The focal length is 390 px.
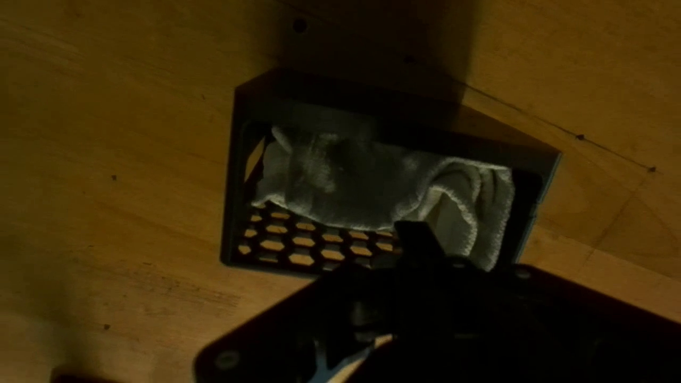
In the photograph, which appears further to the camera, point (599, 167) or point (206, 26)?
point (599, 167)

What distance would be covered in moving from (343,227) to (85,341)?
0.990ft

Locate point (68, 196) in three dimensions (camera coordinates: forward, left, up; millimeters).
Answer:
(304, 213, -2)

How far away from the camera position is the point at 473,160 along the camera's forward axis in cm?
16.3

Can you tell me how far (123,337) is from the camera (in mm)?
357

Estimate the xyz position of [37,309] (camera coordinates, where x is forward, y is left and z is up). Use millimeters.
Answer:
(344, 268, -102)

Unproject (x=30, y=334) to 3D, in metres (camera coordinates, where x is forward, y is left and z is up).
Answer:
(0.353, 0.282, -0.127)

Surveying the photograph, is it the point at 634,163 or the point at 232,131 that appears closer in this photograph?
the point at 232,131

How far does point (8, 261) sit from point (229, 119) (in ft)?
0.747

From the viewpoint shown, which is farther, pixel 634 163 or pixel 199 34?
pixel 634 163

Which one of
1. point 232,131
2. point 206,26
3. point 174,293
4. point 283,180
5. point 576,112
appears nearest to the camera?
point 232,131

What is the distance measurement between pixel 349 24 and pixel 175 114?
0.455 ft

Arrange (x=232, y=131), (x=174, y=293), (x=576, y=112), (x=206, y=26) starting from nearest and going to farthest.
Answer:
1. (x=232, y=131)
2. (x=206, y=26)
3. (x=576, y=112)
4. (x=174, y=293)

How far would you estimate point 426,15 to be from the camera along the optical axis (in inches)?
10.18

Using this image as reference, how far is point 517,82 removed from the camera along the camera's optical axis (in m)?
0.276

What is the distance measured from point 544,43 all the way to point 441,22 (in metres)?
0.073

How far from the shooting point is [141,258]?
328 mm

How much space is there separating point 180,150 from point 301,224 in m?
0.132

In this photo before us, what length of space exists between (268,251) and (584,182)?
255 mm

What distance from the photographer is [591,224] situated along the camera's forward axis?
321mm

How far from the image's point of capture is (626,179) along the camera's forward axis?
1.004ft

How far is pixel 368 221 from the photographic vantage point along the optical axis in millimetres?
203

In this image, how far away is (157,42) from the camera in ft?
0.861
